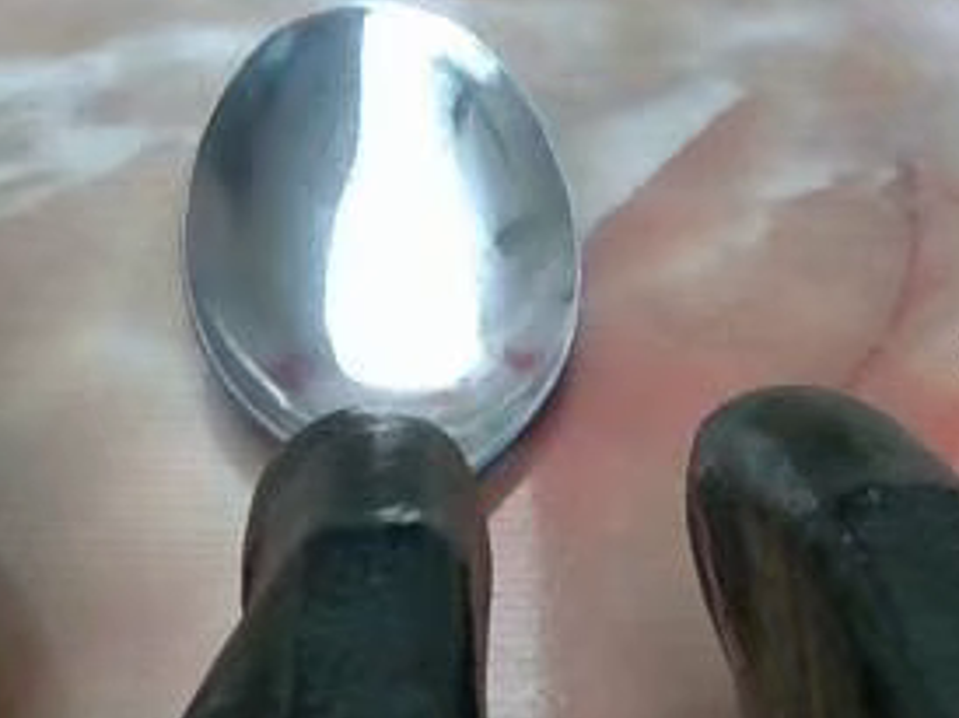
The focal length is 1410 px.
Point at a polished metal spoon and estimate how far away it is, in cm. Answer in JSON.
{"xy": [386, 260], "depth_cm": 15.0}
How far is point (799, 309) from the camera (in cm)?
16.0
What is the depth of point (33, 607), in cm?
12.9
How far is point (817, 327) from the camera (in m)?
0.157
